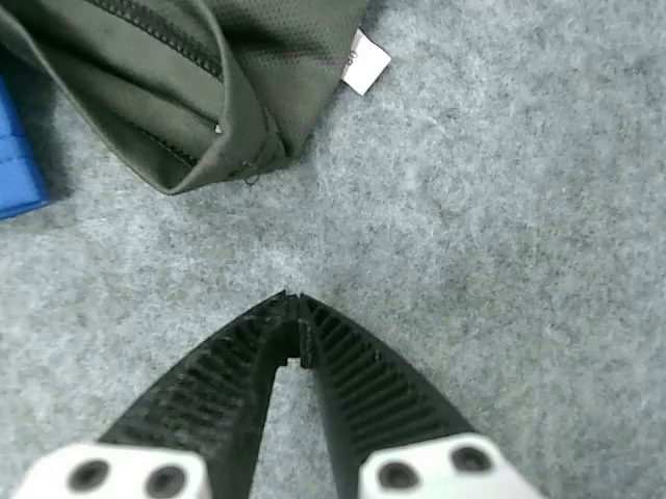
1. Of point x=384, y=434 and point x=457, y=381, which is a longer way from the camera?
Point x=457, y=381.
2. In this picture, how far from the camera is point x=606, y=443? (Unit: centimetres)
Around 13.4cm.
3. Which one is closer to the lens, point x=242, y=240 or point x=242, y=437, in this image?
Point x=242, y=437.
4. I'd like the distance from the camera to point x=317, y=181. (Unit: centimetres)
Around 13.9cm.
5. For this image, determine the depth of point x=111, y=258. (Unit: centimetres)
Around 14.0cm.
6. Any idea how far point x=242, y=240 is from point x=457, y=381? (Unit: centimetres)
Around 7.4cm.
